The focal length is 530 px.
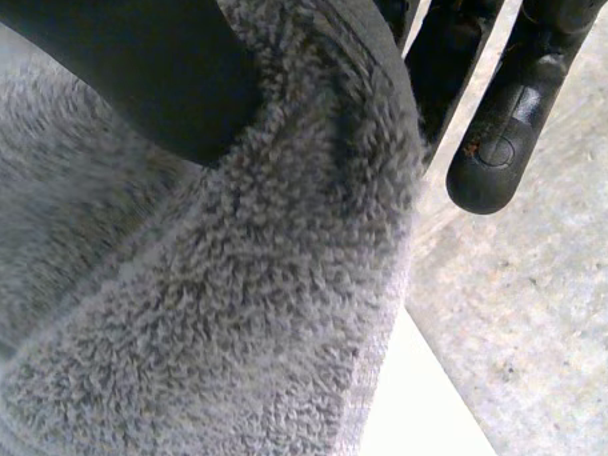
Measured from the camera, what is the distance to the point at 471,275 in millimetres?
704

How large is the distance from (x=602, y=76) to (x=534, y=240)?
0.22 meters

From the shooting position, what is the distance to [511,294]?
2.215 feet

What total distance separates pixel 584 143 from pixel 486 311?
247 millimetres

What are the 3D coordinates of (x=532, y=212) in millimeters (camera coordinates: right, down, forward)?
(294, -20, 665)

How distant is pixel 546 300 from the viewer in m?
0.65

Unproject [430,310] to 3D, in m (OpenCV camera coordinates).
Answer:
(0.175, 0.113, 0.731)

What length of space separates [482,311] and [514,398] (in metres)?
0.11

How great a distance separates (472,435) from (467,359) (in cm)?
9.3

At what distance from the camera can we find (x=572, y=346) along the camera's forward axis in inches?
24.95

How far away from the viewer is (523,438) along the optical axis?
66.0cm

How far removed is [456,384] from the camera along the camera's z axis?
2.310 ft

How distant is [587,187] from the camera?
2.074 ft

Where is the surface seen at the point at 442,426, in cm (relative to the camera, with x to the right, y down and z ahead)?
(16.3, 23.4, 62.8)

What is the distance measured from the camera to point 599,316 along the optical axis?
62.0 cm

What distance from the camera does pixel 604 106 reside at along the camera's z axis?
62.6 cm

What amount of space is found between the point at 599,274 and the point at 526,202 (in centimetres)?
12.2

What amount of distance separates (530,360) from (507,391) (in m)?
0.05
